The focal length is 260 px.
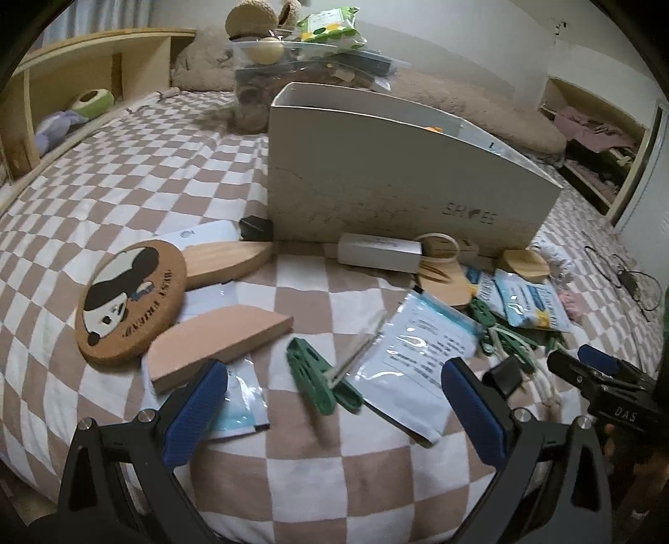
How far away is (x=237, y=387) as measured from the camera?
0.119 m

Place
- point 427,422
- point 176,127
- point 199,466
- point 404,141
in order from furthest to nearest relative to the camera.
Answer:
point 176,127 → point 404,141 → point 427,422 → point 199,466

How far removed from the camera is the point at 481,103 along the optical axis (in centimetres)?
75.6

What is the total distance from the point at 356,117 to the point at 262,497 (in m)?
0.225

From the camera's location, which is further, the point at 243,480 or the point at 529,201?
the point at 529,201

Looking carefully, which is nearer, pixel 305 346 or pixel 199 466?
pixel 199 466

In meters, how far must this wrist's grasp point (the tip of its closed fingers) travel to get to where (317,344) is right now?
0.023

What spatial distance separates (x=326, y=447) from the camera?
11.3cm

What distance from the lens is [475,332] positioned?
0.552 feet

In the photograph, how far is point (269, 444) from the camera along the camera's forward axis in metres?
0.107

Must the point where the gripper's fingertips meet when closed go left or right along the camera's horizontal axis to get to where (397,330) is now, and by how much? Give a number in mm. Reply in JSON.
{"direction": "right", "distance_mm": 43}

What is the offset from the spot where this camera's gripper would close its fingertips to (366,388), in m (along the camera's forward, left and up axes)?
(0.004, -0.019, -0.022)

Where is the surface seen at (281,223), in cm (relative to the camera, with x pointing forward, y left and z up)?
(20.4, 4.2, 5.2)

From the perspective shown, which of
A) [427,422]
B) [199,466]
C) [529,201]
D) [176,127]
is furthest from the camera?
[176,127]

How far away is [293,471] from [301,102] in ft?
1.425

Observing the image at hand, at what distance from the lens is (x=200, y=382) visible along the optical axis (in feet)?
0.282

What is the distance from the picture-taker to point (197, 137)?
0.369 metres

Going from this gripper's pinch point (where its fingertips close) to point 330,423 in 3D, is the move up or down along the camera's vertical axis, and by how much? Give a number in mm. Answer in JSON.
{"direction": "down", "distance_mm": 37}

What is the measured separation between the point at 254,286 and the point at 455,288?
0.155m

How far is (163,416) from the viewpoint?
0.208 ft

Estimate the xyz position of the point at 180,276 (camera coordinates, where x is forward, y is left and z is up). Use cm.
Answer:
(13.4, 9.0, 0.6)

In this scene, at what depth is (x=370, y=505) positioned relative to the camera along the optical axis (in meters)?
0.096

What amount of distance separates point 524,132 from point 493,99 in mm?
221

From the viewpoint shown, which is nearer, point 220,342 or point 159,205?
point 220,342

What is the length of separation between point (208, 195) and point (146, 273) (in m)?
0.147

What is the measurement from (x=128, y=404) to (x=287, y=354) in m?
0.100

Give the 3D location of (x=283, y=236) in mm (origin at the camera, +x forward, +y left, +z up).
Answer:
(214, 42, 43)
